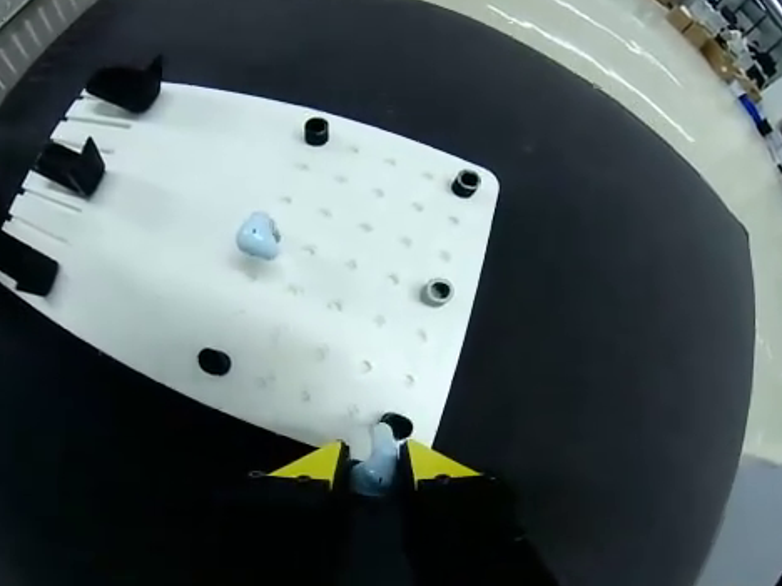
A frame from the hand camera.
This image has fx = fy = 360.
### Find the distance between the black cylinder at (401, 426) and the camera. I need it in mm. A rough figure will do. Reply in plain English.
I'd estimate 142 millimetres.

